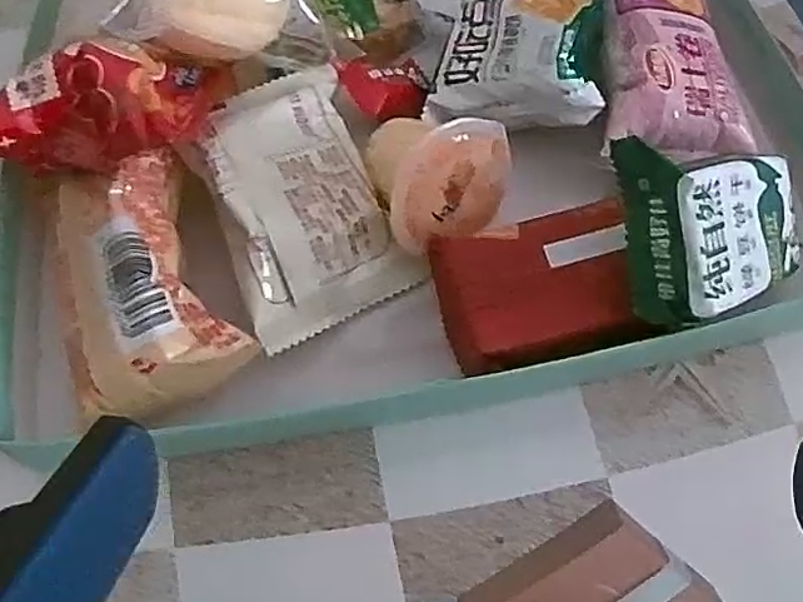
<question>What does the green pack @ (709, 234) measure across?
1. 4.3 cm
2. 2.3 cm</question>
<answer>1</answer>
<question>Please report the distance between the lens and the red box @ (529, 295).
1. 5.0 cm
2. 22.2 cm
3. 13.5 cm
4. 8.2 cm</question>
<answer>2</answer>
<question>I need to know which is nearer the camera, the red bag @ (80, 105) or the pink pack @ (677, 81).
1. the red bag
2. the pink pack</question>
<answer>1</answer>
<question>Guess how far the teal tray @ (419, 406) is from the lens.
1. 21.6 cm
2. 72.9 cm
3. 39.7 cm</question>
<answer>1</answer>
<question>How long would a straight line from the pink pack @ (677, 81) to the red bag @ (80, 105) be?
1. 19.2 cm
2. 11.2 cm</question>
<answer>1</answer>
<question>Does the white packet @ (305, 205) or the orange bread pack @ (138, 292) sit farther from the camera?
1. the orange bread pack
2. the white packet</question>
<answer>2</answer>
